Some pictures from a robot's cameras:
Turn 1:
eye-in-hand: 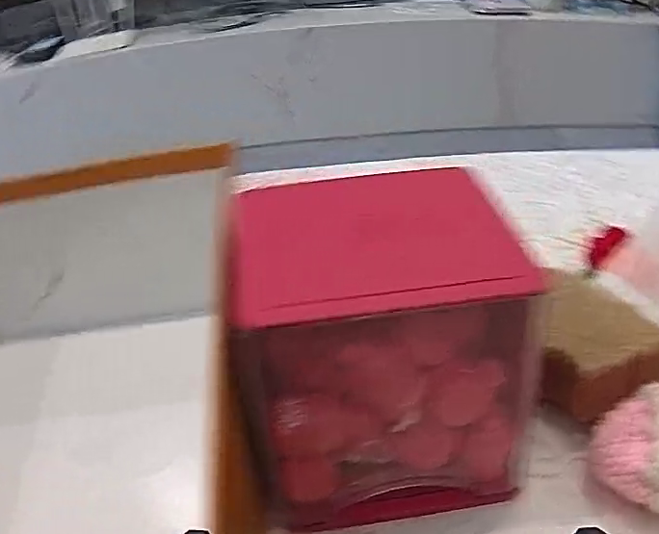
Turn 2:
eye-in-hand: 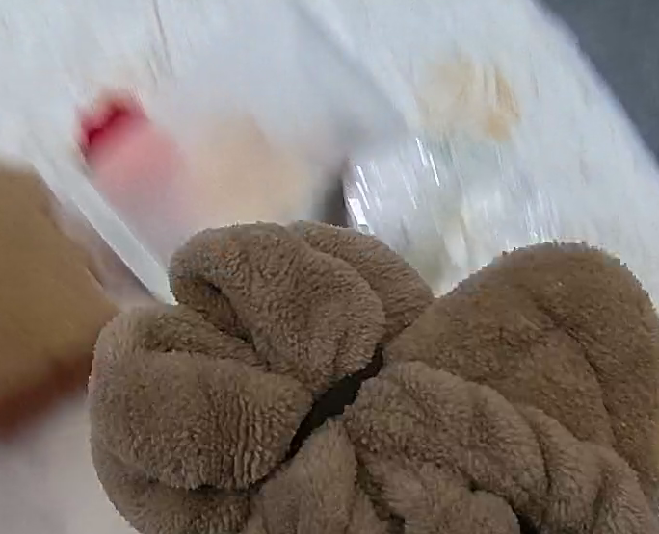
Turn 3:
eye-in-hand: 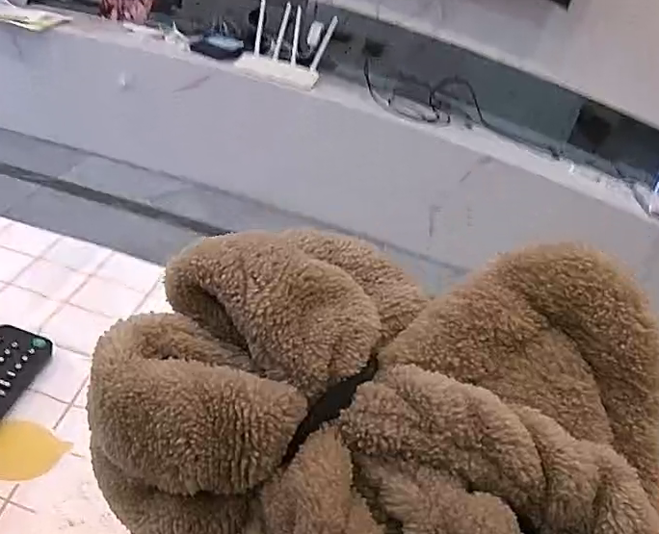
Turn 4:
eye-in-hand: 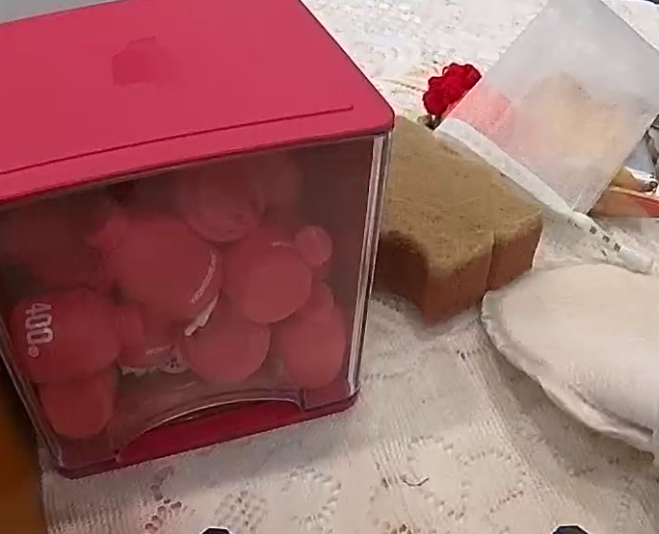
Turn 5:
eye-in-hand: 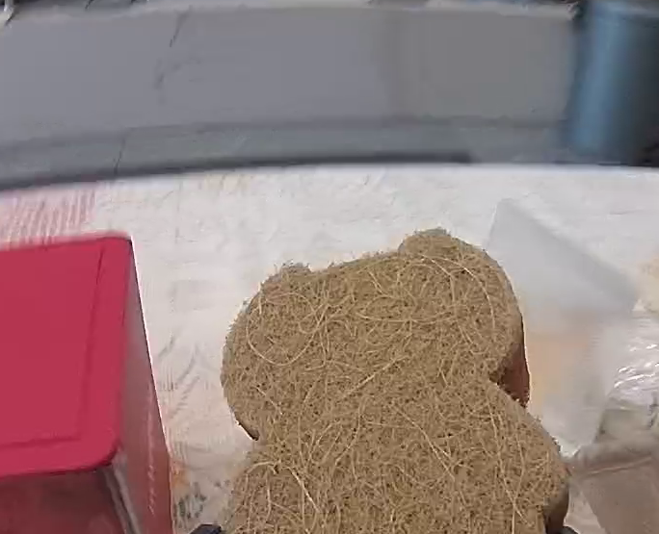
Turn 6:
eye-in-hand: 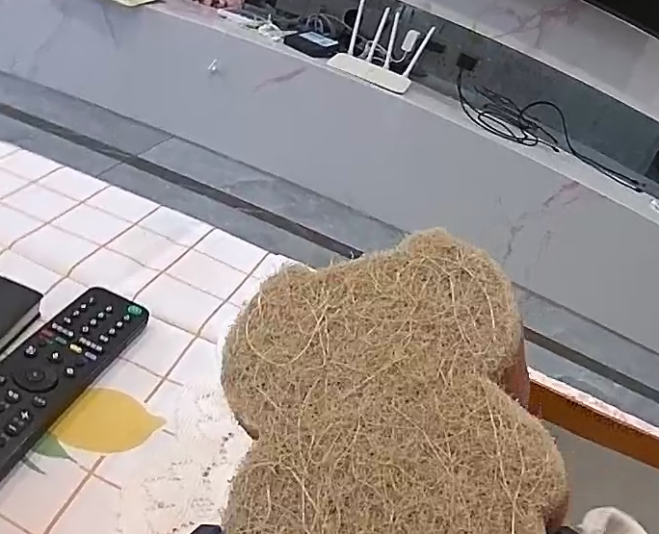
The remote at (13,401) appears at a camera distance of 13.0 in.
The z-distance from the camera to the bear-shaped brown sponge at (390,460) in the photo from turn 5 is 4.9 in.
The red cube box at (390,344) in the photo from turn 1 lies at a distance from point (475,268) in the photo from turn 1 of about 1.7 in.
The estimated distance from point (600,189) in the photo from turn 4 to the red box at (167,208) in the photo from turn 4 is 8.8 in.
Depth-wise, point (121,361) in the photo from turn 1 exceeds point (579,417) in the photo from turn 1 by 3.9 in.
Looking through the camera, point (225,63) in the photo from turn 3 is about 66.7 in away.
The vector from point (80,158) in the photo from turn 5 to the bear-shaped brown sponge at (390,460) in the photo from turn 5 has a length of 63.9 in.
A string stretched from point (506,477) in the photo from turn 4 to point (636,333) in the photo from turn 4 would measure 3.1 in.
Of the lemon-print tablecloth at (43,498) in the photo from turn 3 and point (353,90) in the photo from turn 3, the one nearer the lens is the lemon-print tablecloth at (43,498) in the photo from turn 3.
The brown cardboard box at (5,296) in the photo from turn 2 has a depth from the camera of 9.5 in.
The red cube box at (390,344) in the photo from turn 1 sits 10.9 in from the camera.
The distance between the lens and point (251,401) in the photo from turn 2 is 4.5 in.
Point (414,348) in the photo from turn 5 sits 5.6 in from the camera.
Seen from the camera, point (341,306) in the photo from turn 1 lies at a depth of 10.2 in.
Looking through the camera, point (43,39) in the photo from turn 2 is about 15.5 in away.
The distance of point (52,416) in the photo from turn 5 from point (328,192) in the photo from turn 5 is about 14.9 in.
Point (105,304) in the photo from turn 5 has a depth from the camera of 8.3 in.
